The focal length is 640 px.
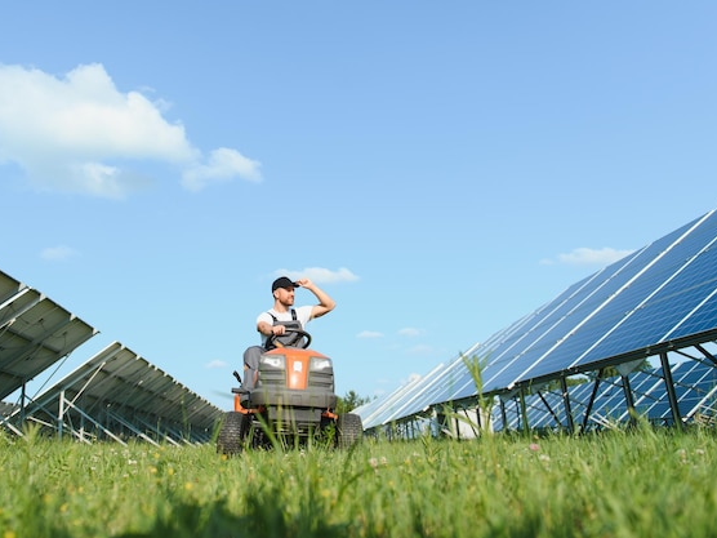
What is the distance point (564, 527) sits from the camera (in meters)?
1.66

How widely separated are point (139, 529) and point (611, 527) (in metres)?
1.24

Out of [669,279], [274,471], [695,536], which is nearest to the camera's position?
[695,536]

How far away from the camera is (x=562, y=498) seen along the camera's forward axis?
2003 mm

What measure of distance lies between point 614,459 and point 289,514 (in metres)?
1.43

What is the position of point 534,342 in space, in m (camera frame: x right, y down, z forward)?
(3.83, 1.60, 13.85)

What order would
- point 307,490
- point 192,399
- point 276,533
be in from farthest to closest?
point 192,399
point 307,490
point 276,533

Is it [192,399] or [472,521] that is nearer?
[472,521]

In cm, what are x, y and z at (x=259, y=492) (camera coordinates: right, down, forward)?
(-36, 81, 235)

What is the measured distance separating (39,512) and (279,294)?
4.81m

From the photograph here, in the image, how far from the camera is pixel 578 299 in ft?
51.5

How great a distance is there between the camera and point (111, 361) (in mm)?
18441

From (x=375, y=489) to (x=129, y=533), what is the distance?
0.88m

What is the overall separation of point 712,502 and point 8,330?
539 inches

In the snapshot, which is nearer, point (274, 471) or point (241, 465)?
point (274, 471)

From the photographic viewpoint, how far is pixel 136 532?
1.72 m

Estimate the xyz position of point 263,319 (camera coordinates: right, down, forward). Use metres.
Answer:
(-0.96, 0.51, 6.56)

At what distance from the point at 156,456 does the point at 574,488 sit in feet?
11.2

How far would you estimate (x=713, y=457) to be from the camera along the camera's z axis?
3.07 meters

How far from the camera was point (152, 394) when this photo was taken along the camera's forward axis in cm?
2646

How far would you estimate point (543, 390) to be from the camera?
1202 cm

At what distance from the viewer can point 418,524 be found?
6.01ft

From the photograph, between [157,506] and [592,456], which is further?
[592,456]
